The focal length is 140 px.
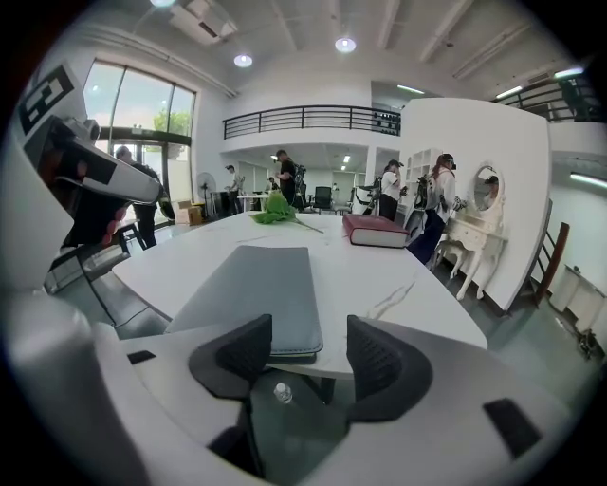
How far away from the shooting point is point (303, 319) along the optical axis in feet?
0.45

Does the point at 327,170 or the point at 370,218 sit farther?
the point at 327,170

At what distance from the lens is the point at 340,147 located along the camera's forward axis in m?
4.03

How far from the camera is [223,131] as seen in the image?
3.90m

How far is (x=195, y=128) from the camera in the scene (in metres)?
2.99

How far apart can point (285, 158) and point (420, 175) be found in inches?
106.22

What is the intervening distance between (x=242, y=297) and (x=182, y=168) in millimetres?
5442

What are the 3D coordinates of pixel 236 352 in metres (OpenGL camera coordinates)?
(-0.039, -0.059, -0.062)

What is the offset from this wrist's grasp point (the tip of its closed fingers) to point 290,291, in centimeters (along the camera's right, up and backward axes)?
(-1.3, -0.2, -5.0)

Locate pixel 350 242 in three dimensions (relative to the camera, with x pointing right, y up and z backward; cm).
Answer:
(10.9, 0.2, -36.6)

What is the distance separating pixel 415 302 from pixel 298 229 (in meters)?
0.39

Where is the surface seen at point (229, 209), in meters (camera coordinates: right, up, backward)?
(-2.654, 1.151, -4.429)

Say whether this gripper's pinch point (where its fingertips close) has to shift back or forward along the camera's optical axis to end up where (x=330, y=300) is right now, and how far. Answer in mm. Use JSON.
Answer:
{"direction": "forward", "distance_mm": 70}

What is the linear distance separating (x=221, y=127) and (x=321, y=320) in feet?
20.80

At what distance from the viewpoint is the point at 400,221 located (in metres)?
2.73

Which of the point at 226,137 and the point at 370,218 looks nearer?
the point at 370,218

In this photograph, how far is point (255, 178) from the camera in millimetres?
5663

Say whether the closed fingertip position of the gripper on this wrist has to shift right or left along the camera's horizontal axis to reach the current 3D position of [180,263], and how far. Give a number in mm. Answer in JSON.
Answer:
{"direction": "left", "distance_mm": 248}

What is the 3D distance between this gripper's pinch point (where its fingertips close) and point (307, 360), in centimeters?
4.8

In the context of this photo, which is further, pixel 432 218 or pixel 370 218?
pixel 432 218

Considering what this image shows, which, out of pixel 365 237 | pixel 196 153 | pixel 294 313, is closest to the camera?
pixel 294 313

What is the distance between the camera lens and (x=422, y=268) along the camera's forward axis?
251mm

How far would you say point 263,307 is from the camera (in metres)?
0.14

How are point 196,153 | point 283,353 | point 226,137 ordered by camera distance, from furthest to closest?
point 226,137
point 196,153
point 283,353

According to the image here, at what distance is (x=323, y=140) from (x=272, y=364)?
498.0cm

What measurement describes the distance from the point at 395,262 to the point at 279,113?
18.275ft

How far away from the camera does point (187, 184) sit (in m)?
3.54
